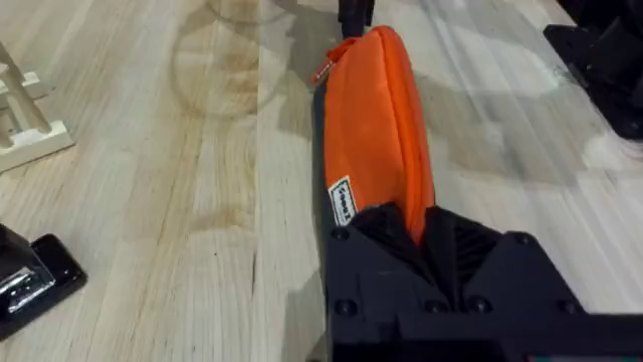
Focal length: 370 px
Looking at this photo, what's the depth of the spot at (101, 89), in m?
Depth: 0.327m.

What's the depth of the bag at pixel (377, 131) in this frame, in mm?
Around 223mm.

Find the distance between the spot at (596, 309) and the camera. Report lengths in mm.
Close to 268mm.

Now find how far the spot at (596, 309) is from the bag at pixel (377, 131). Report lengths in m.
Straight line: 0.214m.

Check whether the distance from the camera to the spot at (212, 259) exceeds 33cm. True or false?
False

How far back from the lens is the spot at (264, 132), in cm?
It's about 32.4cm away.

